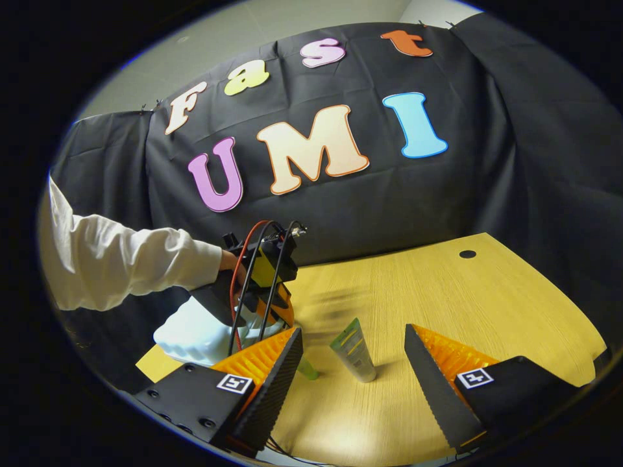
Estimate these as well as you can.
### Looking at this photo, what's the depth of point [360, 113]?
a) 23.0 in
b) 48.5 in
a

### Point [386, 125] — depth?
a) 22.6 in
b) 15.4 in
a

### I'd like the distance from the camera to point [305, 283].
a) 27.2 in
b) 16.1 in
a

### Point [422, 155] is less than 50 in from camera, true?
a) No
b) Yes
b

